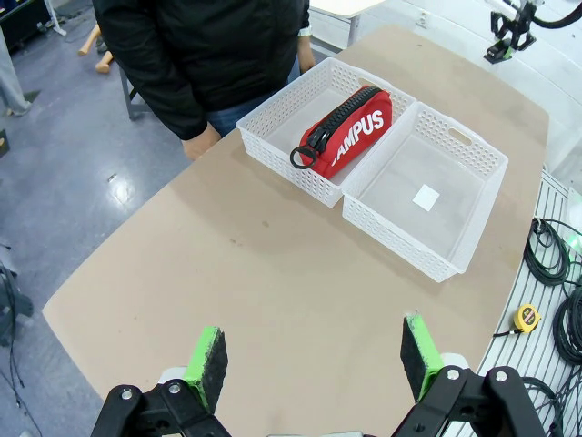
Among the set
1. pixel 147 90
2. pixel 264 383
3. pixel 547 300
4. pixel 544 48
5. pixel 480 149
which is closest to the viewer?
pixel 264 383

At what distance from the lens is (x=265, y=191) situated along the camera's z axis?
0.553 metres

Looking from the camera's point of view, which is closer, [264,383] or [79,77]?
[264,383]

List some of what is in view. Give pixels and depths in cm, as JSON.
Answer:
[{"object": "yellow tape measure", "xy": [526, 316], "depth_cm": 55.0}]

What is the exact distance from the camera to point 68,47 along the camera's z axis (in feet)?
8.195

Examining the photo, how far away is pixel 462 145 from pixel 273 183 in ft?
1.225

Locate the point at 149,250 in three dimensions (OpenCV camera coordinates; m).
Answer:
(-0.224, 0.045, 0.491)

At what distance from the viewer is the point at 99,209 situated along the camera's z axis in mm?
1562

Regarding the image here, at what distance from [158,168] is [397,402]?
166.5 centimetres

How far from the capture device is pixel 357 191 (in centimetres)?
52.6

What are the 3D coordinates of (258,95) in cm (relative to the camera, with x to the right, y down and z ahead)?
(-7.3, -29.5, 72.2)

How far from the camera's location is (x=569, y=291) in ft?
1.990

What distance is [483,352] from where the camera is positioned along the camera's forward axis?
421 millimetres

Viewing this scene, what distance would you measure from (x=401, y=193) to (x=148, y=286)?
1.464ft

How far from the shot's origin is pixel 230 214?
52.8cm

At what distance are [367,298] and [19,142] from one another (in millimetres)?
2649

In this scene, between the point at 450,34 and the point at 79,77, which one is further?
the point at 79,77

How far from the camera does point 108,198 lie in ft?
5.233
